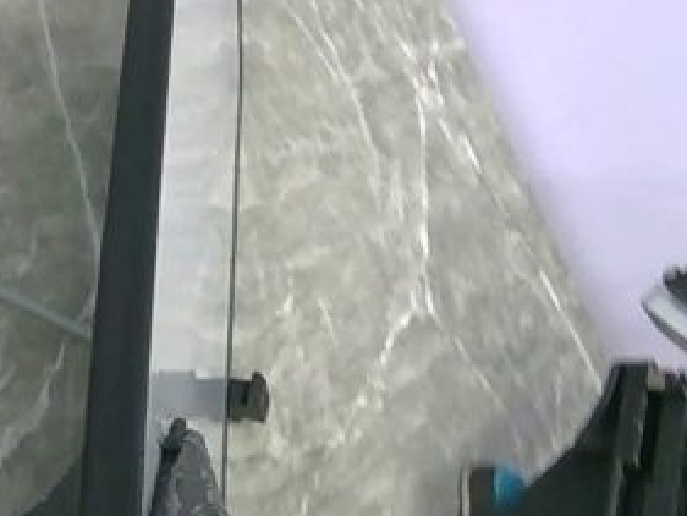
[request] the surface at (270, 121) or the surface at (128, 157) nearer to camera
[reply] The surface at (128, 157)
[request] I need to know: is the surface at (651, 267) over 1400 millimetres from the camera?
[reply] No
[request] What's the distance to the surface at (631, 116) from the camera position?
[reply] About 745 millimetres
